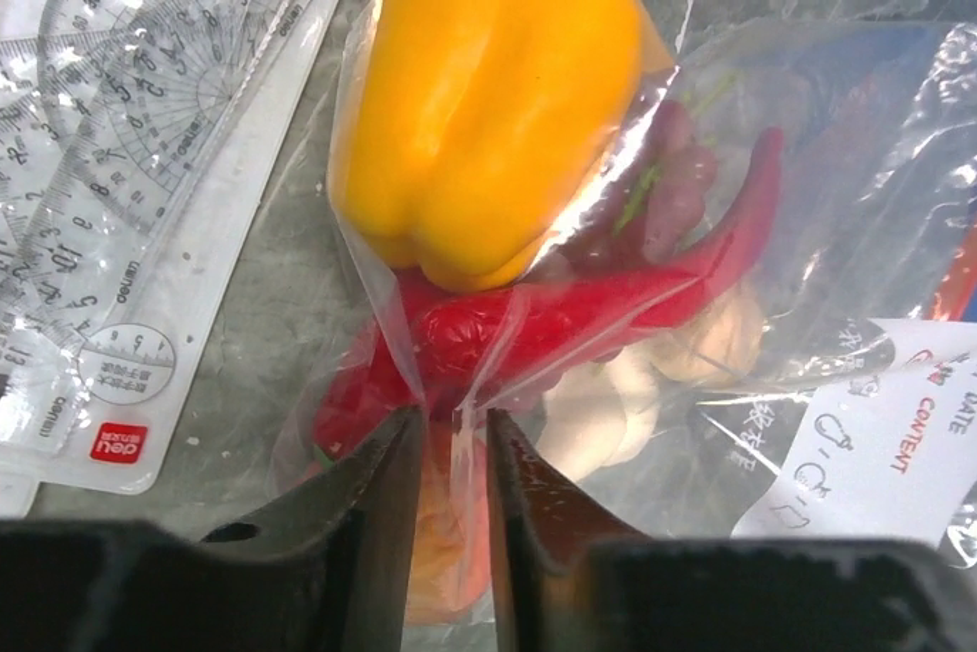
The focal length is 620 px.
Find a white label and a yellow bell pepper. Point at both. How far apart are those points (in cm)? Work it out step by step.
White label: pixel (893, 442), depth: about 19.0 cm
Yellow bell pepper: pixel (488, 128), depth: about 13.1 cm
Difference in the image plane: about 14.9 cm
Depth difference = 19.0 - 13.1 = 5.9 cm
Straight-line distance = sqrt(difference in the image plane^2 + depth difference^2) = sqrt(14.9^2 + 5.9^2) = 16.0 cm
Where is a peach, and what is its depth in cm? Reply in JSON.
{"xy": [445, 548], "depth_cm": 17.2}
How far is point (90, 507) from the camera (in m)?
0.186
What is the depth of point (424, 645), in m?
0.261
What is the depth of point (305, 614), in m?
0.048
